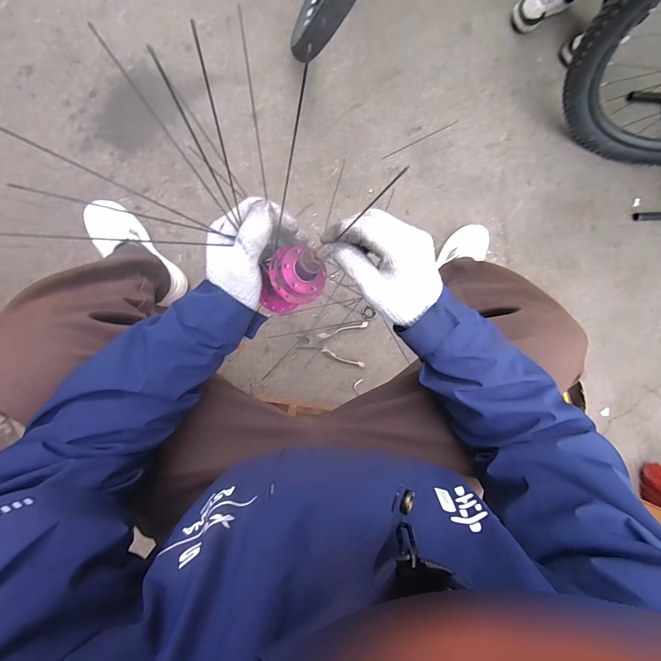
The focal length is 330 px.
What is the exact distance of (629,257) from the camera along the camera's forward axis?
100.5 cm

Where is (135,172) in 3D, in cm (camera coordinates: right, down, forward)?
(-47.7, -38.7, 80.1)

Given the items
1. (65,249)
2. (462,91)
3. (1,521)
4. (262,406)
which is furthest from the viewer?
(462,91)

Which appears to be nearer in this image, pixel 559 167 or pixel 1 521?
pixel 1 521

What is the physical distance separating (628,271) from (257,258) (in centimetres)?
120.8

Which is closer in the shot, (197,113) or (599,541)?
(599,541)

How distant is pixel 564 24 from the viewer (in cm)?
97.8

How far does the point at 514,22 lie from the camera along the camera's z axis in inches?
38.16

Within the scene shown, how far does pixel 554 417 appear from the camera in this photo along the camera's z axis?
337 mm

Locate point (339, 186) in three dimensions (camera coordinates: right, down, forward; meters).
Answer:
(0.025, -0.389, 0.885)

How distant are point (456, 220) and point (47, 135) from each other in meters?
1.048

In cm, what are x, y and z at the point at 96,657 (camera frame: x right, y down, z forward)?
(-11.7, 16.4, 16.4)

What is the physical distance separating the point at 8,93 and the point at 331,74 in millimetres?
775

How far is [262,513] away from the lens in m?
0.239

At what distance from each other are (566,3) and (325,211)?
936mm

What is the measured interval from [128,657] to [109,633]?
16 millimetres

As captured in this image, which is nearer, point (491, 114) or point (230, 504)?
point (230, 504)

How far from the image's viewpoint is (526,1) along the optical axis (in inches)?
37.03

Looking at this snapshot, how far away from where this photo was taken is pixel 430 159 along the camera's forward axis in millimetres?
921

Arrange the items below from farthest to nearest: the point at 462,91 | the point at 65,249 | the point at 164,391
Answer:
the point at 462,91
the point at 65,249
the point at 164,391

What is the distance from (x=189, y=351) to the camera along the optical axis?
327 mm

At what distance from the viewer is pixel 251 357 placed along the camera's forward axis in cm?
84.5

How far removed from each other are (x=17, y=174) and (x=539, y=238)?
1.359 metres
